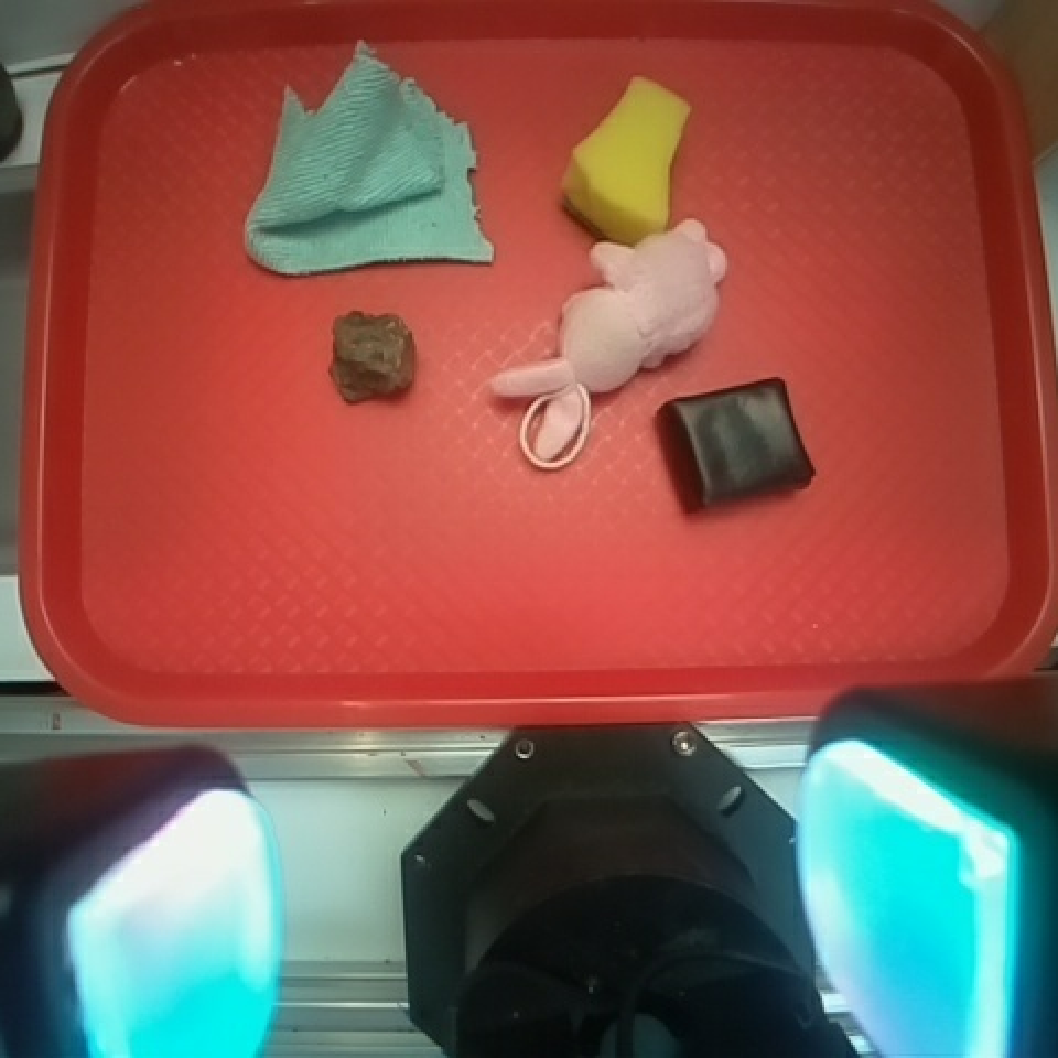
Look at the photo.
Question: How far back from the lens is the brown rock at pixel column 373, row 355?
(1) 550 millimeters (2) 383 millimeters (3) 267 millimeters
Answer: (3) 267 millimeters

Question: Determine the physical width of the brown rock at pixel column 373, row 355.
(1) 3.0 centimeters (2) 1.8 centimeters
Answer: (1) 3.0 centimeters

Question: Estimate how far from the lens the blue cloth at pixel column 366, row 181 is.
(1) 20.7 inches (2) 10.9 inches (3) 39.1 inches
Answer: (2) 10.9 inches

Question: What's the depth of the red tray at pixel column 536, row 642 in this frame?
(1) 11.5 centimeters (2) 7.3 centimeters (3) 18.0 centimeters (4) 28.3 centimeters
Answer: (4) 28.3 centimeters

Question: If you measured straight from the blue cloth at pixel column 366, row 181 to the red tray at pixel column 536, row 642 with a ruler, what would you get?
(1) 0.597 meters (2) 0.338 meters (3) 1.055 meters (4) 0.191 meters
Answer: (4) 0.191 meters

